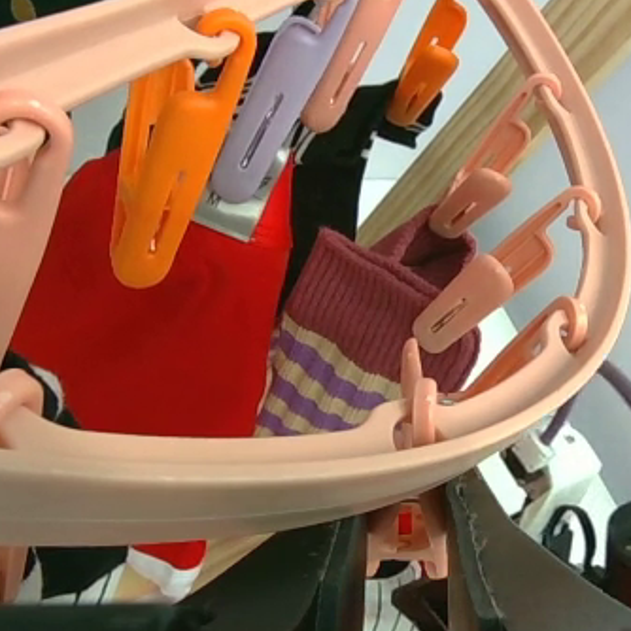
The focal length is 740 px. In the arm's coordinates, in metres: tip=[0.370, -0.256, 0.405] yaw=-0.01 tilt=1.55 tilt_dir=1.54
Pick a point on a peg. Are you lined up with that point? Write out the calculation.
Peg: at (405, 539)
Where the gripper would land, going straight down: (405, 479)
Error right in the picture ≈ -0.003 m
Error up in the picture ≈ -0.015 m
Picture right, in the arm's axes = (cos(yaw), sin(yaw)) = (cos(-0.01), sin(-0.01)) = (1.000, -0.010)
Picture up, in the arm's axes = (-sin(yaw), cos(yaw)) = (0.010, 1.000)
Move = error right · picture right + error up · picture up = -0.003 · (1.000, -0.010) + (-0.015) · (0.010, 1.000) = (-0.003, -0.015) m
New position = tip + move = (0.370, -0.256) + (-0.003, -0.015) = (0.367, -0.271) m
Length of the move = √((-0.003)² + (-0.015)²) = 0.015 m
Lined up (within 0.02 m)? 0.015 < 0.02, so yes
